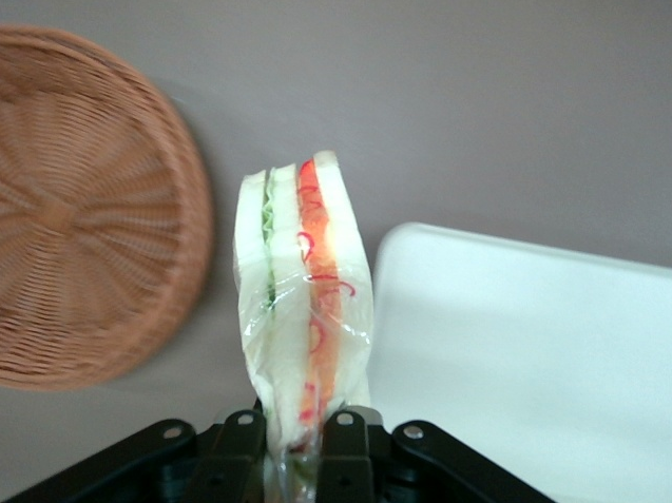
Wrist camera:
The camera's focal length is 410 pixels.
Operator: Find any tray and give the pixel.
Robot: (524, 367)
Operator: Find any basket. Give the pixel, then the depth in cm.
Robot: (89, 219), 37.1 cm
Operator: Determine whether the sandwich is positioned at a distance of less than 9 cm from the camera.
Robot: nope
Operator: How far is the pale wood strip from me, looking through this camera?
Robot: I can't spot any pale wood strip.
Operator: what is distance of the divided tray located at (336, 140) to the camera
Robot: I can't tell, because I don't see any divided tray.
